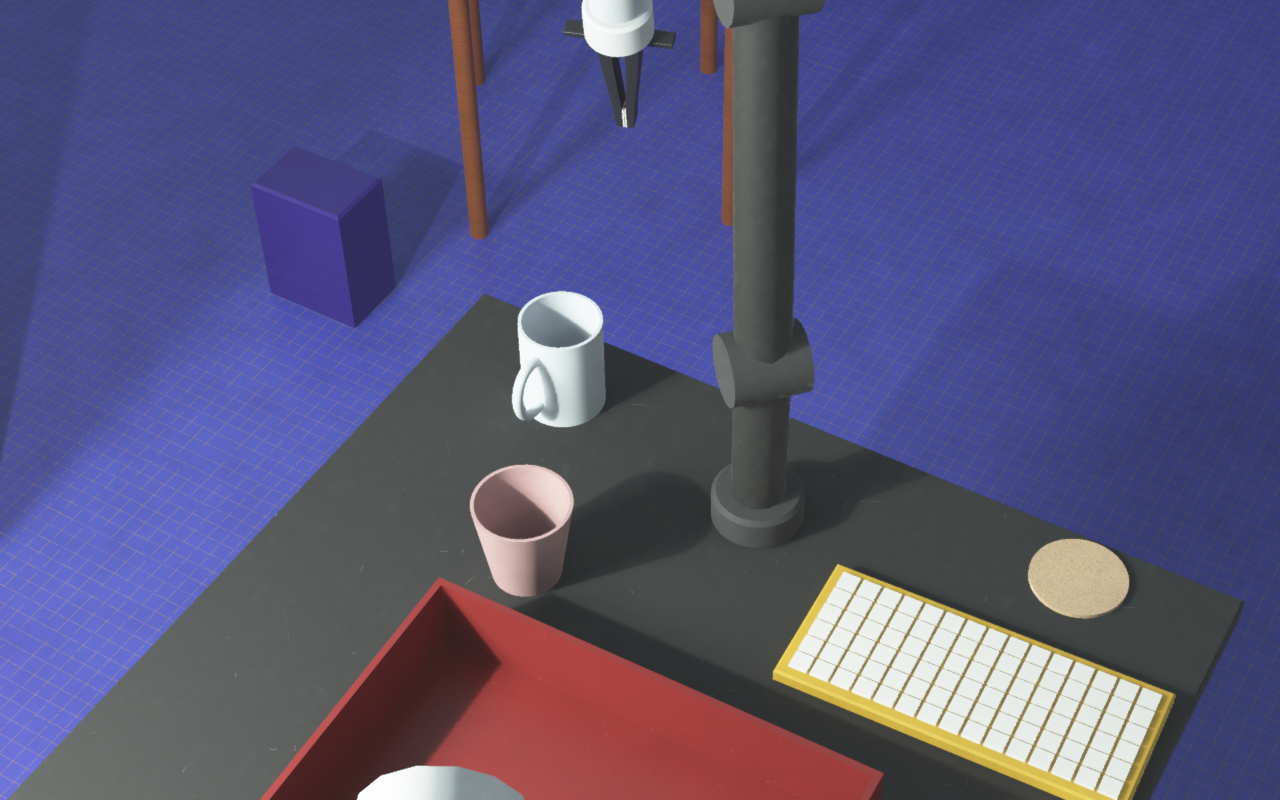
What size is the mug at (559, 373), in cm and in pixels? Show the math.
True span ≈ 12.4 cm
Edge pixels: (559, 292), (559, 426)
Span in pixels = 426 - 292 = 134 px
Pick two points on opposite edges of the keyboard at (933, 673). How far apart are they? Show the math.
True span ≈ 30.0 cm
Edge pixels: (802, 623), (1149, 758)
Span in pixels = sqrt((1149 - 802)^2 + (758 - 623)^2) = 372 px
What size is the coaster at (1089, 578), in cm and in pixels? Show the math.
True span ≈ 8.5 cm
Edge pixels: (1029, 578), (1128, 578)
Span in pixels = 1128 - 1029 = 99 px
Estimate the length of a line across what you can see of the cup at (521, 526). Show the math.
True span ≈ 11.1 cm
Edge pixels: (521, 465), (521, 595)
Span in pixels = 595 - 465 = 130 px
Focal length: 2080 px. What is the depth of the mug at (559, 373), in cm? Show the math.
Distance = focal length * true span / span in pixels = 2080 * 12.4 / 134 = 192.5 cm
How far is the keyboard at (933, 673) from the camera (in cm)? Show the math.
Distance = focal length * true span / span in pixels = 2080 * 30.0 / 372 = 167.7 cm
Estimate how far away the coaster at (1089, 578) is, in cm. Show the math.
Distance = focal length * true span / span in pixels = 2080 * 8.5 / 99 = 178.6 cm
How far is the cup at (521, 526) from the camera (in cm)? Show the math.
Distance = focal length * true span / span in pixels = 2080 * 11.1 / 130 = 177.6 cm
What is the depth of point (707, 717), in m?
1.63
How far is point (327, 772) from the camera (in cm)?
163.7
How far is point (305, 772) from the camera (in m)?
1.60
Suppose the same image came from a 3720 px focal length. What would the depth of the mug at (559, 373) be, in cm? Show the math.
Distance = focal length * true span / span in pixels = 3720 * 12.4 / 134 = 344.2 cm
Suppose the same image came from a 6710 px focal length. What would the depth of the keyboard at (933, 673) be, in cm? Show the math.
Distance = focal length * true span / span in pixels = 6710 * 30.0 / 372 = 541.1 cm
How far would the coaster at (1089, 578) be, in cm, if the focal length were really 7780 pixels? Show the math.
Distance = focal length * true span / span in pixels = 7780 * 8.5 / 99 = 668.0 cm
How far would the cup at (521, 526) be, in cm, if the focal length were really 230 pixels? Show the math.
Distance = focal length * true span / span in pixels = 230 * 11.1 / 130 = 19.6 cm
